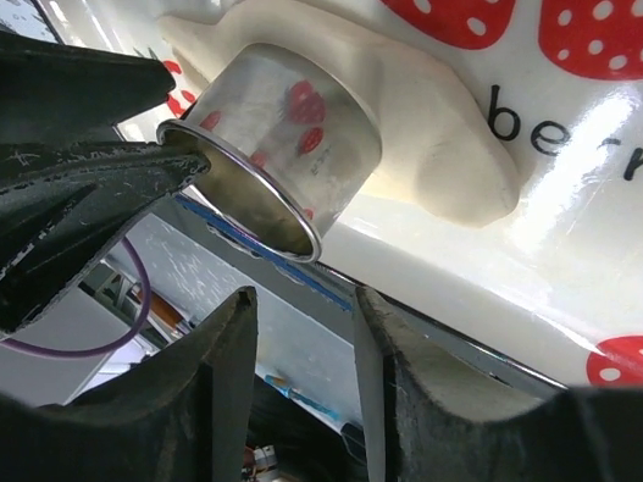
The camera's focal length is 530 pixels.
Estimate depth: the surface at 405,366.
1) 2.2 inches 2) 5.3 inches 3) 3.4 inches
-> 3) 3.4 inches
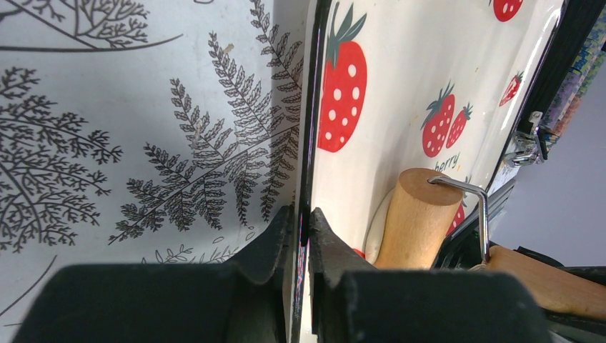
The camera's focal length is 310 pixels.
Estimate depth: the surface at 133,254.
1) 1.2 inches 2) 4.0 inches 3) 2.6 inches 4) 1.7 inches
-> 2) 4.0 inches
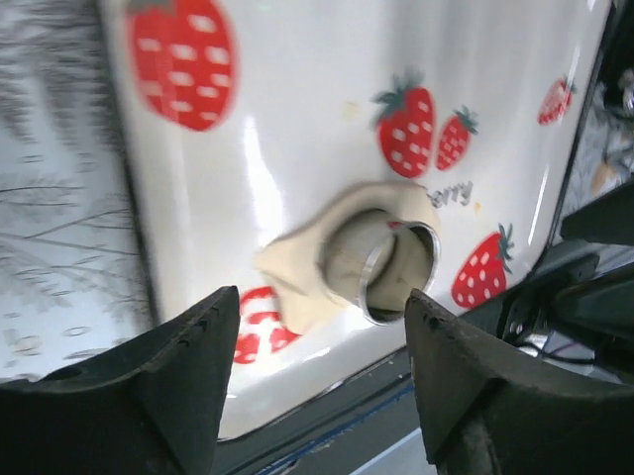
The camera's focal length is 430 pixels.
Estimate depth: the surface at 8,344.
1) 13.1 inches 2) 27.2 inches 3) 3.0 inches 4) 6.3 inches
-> 4) 6.3 inches
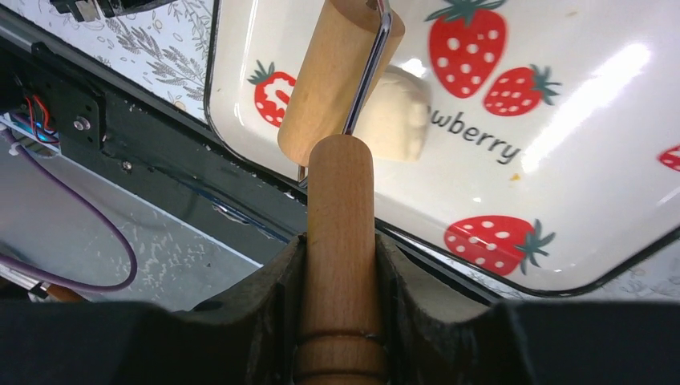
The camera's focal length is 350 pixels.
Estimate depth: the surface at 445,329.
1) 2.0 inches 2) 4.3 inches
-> 1) 2.0 inches
